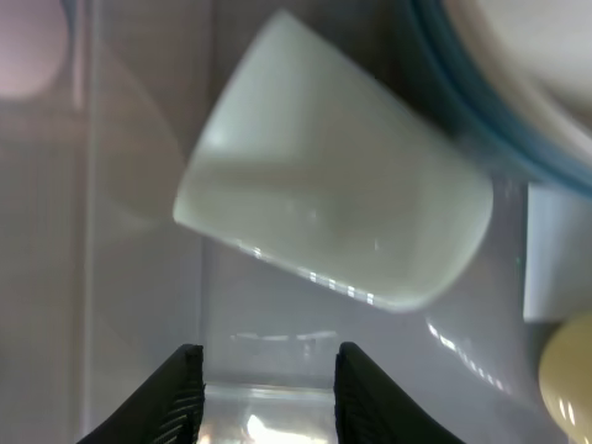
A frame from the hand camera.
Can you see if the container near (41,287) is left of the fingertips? Yes
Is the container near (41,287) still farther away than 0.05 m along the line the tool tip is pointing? Yes
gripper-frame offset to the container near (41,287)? Left by 0.105 m, down by 0.040 m and forward by 0.087 m
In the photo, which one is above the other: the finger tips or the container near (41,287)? The container near (41,287)
